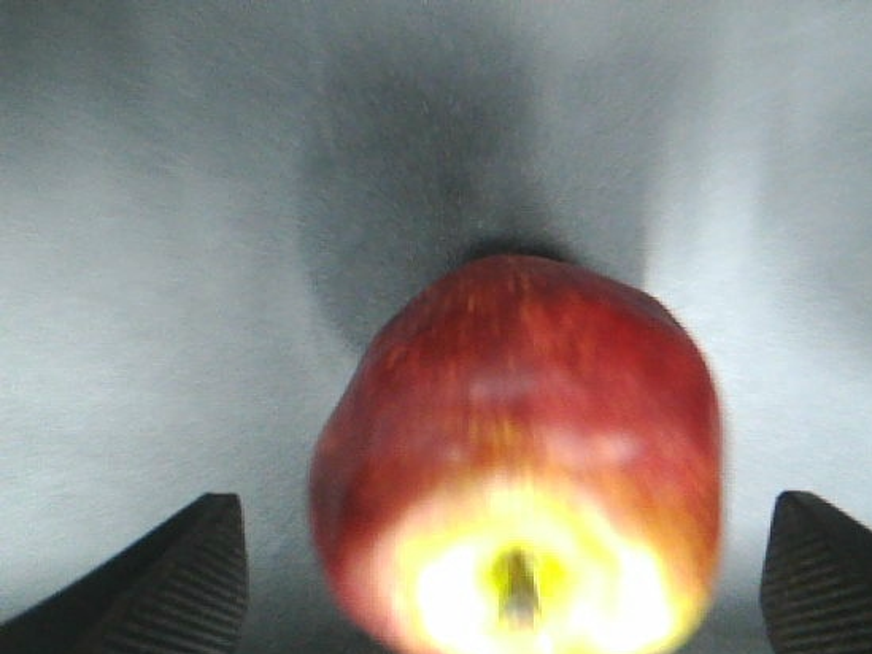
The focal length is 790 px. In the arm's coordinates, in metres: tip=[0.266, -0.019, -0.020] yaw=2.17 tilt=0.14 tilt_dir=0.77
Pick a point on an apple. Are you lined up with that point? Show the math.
Apple: pixel (517, 464)
Going straight down, the gripper lands at: (501, 556)
Gap right in the image ≈ 0.002 m
Gap up in the image ≈ 0.018 m
Image right, in the arm's axes = (cos(yaw), sin(yaw)) = (cos(2.17), sin(2.17)) = (-0.564, 0.826)
Image up, in the arm's axes = (-sin(yaw), cos(yaw)) = (-0.826, -0.564)
Move = gap right × image right + gap up × image up = 0.002 × (-0.564, 0.826) + 0.018 × (-0.826, -0.564) = (-0.016, -0.008) m
New position = tip + move = (0.266, -0.019) + (-0.016, -0.008) = (0.250, -0.027) m
Length of the move = √((-0.016)² + (-0.008)²) = 0.018 m
Lined up (within 0.02 m)? 0.018 < 0.02, so yes
